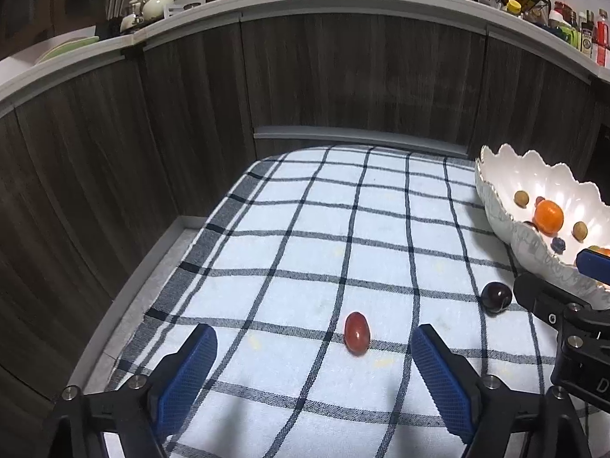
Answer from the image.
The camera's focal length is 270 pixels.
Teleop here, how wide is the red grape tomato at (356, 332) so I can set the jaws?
Something like 1.8 cm.

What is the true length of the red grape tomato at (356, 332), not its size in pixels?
About 3.2 cm.

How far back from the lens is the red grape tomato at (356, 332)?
About 17.6 cm from the camera.

